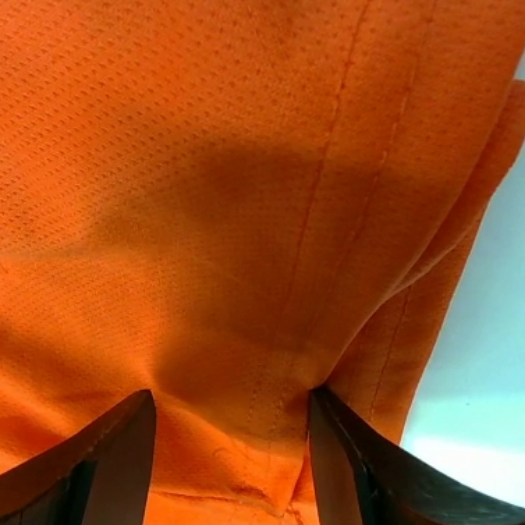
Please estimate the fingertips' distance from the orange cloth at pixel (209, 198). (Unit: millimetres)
~67 mm

